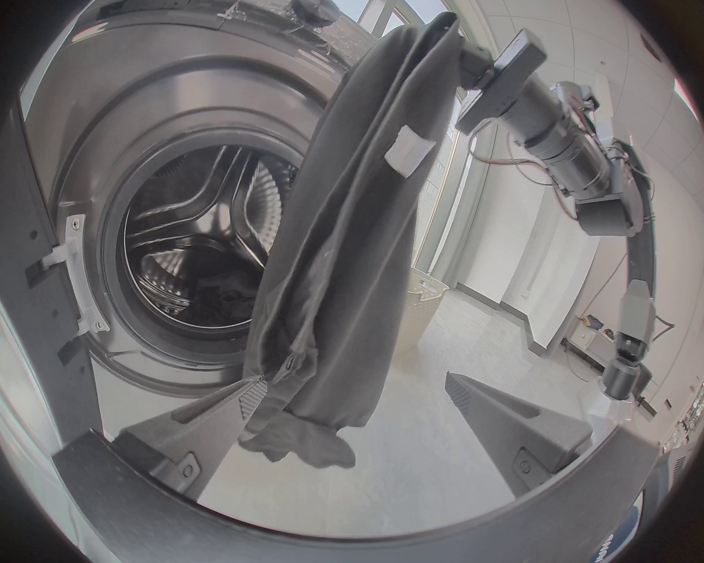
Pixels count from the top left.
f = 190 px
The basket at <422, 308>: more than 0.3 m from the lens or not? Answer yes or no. yes
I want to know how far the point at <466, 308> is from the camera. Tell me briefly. Estimated at 1.77 m.
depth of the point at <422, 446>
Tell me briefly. Estimated at 0.45 m.
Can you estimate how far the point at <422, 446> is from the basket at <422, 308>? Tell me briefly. Approximately 0.51 m.
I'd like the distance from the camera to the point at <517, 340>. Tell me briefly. It's roughly 1.37 m from the lens.
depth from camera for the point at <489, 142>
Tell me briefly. The depth is 1.54 m.
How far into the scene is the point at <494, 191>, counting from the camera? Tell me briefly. That's 1.81 m.
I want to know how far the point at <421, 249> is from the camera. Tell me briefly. It's 1.92 m away.
